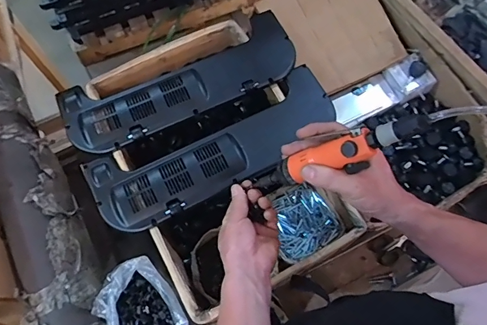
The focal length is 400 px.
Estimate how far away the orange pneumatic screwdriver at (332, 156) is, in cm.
51.7
